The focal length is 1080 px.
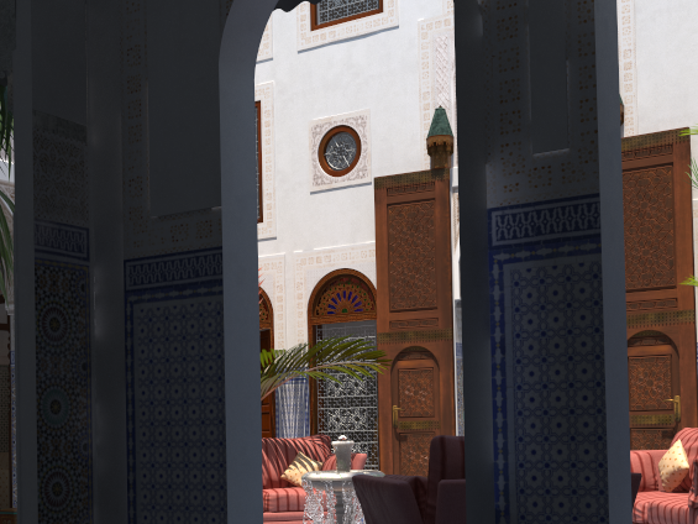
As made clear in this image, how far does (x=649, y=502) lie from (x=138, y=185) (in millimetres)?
3449

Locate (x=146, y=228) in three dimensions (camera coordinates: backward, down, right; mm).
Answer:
(-3050, -92, -567)

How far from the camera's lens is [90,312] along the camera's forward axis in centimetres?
313

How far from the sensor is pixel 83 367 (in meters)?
3.08

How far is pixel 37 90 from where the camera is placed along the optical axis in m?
3.06

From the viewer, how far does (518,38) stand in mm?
2518

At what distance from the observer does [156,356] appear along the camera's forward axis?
2978 mm

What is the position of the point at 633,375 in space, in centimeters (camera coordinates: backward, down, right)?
(-688, 72, 180)

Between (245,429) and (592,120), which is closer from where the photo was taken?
(592,120)

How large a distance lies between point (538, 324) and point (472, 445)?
307 millimetres

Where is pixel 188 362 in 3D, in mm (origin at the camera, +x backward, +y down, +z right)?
(-2916, 273, -436)

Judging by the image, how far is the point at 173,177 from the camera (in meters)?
3.01

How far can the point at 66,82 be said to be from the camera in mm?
3162

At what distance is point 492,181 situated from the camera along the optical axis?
2506mm

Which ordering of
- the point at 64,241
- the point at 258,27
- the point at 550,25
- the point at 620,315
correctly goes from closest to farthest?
the point at 620,315, the point at 550,25, the point at 258,27, the point at 64,241

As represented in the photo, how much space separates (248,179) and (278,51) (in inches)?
240

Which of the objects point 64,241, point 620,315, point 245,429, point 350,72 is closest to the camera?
point 620,315

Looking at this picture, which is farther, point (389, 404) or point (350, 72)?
point (350, 72)

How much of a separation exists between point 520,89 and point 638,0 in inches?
202

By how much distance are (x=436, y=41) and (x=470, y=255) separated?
229 inches

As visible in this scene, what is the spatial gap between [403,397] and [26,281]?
199 inches

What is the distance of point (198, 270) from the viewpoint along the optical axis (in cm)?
293

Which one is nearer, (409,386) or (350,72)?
(409,386)
